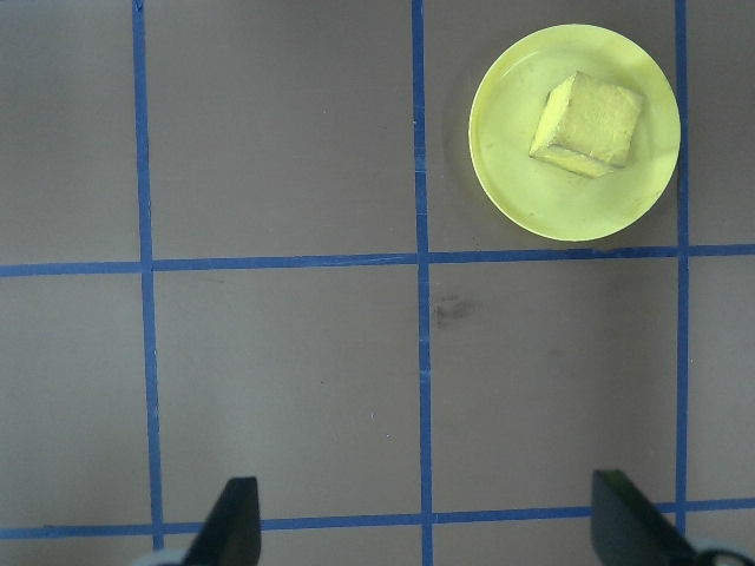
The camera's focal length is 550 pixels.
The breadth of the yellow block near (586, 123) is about 7.7 cm.
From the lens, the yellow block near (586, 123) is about 42.0 cm away.
